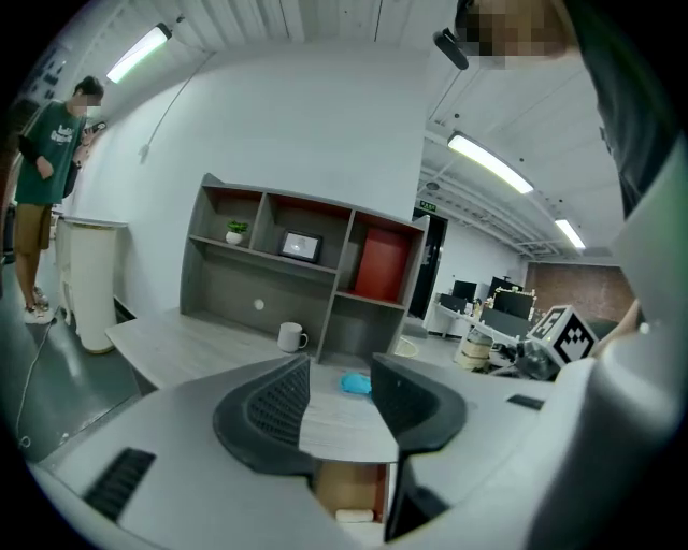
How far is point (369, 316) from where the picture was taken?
0.665 m

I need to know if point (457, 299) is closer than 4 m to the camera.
yes

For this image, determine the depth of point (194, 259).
0.552 m

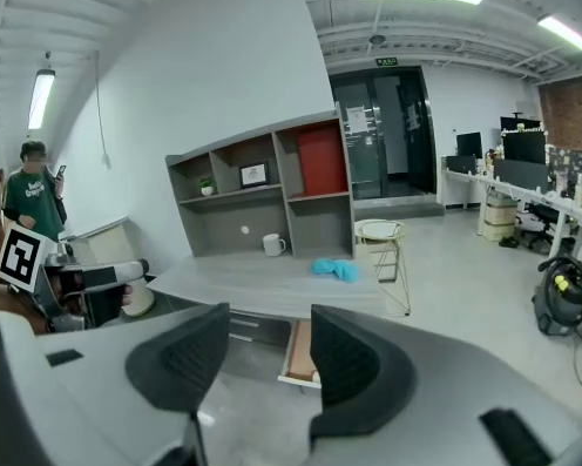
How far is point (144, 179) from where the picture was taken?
1.029 m

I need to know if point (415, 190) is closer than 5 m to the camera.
yes

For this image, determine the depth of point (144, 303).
1.158 m

